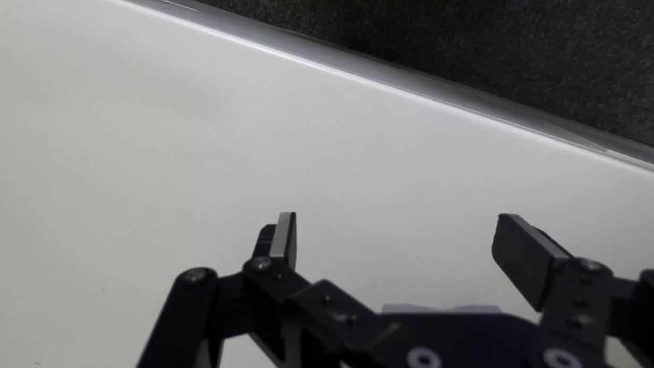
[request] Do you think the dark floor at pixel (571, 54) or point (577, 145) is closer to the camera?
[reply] Point (577, 145).
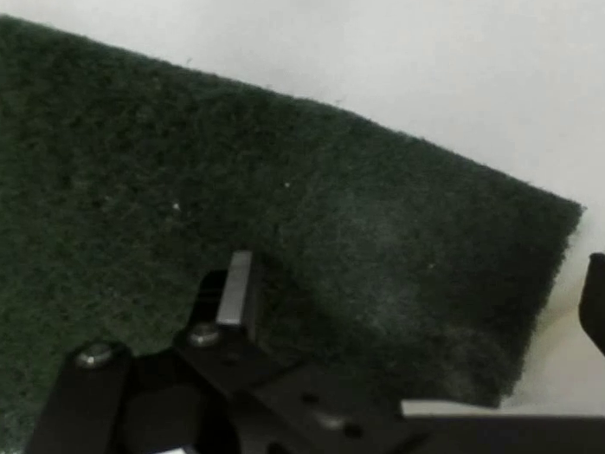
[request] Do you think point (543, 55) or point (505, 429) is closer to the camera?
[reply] Point (505, 429).
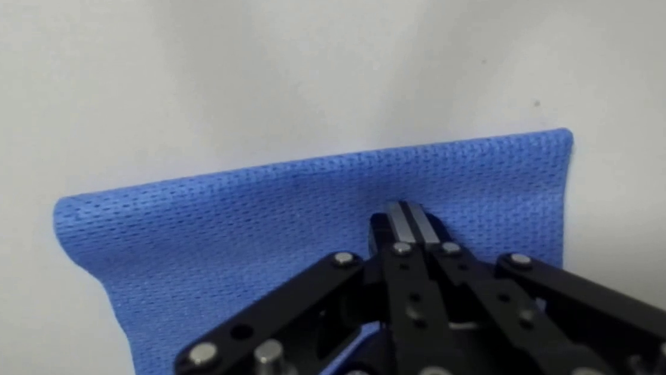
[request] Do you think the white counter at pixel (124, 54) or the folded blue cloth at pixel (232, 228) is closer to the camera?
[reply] The white counter.
